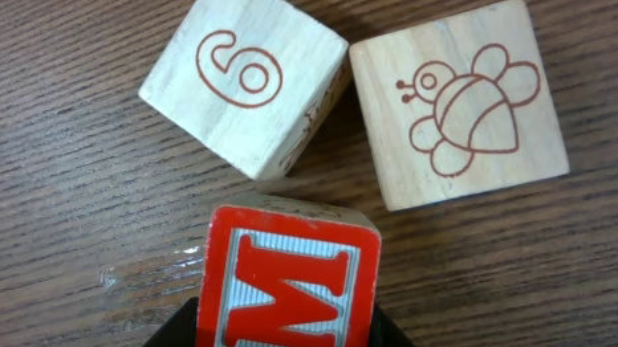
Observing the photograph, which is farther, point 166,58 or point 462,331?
point 462,331

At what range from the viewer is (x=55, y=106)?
0.382ft

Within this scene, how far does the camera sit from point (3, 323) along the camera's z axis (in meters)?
0.119

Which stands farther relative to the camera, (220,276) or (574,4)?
(574,4)

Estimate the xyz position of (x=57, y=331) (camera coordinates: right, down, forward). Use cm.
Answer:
(-7.1, 4.5, 11.7)

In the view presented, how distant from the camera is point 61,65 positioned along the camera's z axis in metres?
0.116

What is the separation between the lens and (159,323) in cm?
11.3

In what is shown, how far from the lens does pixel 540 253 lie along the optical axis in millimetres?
101

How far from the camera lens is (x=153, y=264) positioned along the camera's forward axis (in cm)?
11.3

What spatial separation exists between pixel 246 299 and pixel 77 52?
0.287 ft

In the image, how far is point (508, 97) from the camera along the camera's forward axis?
7.2 cm

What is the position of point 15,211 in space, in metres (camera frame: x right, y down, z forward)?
(-0.085, 0.011, 0.118)

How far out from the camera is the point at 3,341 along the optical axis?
4.70 inches

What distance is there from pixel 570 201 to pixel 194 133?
0.084 meters

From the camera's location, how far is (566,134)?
10.0 centimetres

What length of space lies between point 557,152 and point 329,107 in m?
0.047

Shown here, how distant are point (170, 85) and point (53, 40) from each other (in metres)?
0.063

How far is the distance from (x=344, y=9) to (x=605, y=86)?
0.061 metres

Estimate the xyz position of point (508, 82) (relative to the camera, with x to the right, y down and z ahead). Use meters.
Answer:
(0.033, -0.015, 0.072)

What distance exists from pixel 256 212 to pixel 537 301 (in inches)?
2.74
